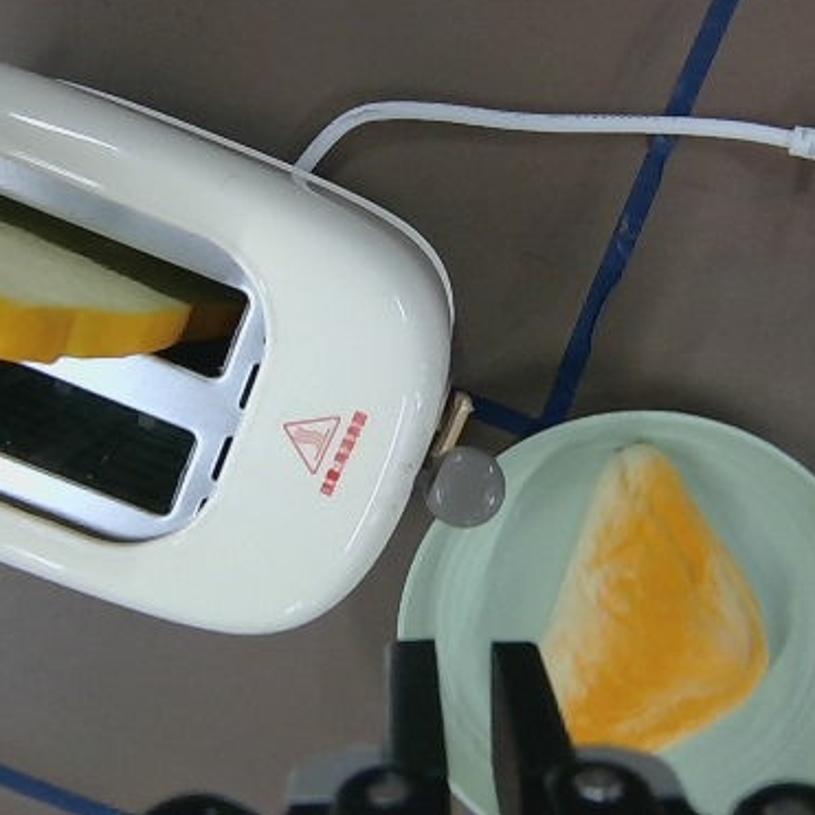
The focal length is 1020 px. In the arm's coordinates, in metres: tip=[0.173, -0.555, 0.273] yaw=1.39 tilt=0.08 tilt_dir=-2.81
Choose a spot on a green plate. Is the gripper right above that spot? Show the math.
Green plate: at (482, 583)
Spot straight below the gripper: (447, 511)
Offset right in the image ~ 0.015 m
Offset up in the image ~ -0.060 m
Image right, in the arm's axes = (cos(yaw), sin(yaw)) = (cos(1.39), sin(1.39)) = (0.180, 0.984)
Image up, in the arm's axes = (-sin(yaw), cos(yaw)) = (-0.984, 0.180)
Move = offset right * image right + offset up * image up = 0.015 * (0.180, 0.984) + (-0.060) * (-0.984, 0.180) = (0.062, 0.004) m
Goal = tip + move = (0.173, -0.555) + (0.062, 0.004) = (0.235, -0.551) m
Distance to move = sqrt(0.062**2 + 0.004**2) = 0.062 m
Lined up (within 0.02 m)? 0.062 >= 0.02, so no
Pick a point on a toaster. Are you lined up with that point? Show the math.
Toaster: at (218, 484)
Spot straight below the gripper: (447, 511)
Offset right in the image ~ -0.062 m
Offset up in the image ~ 0.013 m
Image right, in the arm's axes = (cos(yaw), sin(yaw)) = (cos(1.39), sin(1.39)) = (0.180, 0.984)
Image up, in the arm's axes = (-sin(yaw), cos(yaw)) = (-0.984, 0.180)
Move = offset right * image right + offset up * image up = -0.062 * (0.180, 0.984) + 0.013 * (-0.984, 0.180) = (-0.024, -0.059) m
Goal = tip + move = (0.173, -0.555) + (-0.024, -0.059) = (0.149, -0.614) m
Distance to move = sqrt((-0.024)**2 + (-0.059)**2) = 0.064 m
Lined up (within 0.02 m)? 0.064 >= 0.02, so no
